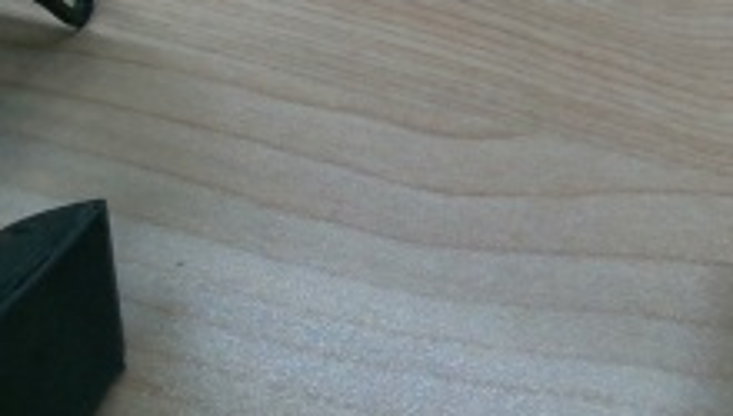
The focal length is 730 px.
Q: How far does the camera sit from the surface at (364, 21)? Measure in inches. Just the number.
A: 4.9
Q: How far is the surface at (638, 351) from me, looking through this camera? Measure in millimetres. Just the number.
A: 98
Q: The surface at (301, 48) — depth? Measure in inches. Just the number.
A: 4.8
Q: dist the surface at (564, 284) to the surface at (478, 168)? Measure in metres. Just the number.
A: 0.022
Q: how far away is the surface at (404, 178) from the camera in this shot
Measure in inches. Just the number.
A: 4.4
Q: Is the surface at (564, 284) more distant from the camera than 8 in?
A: No.
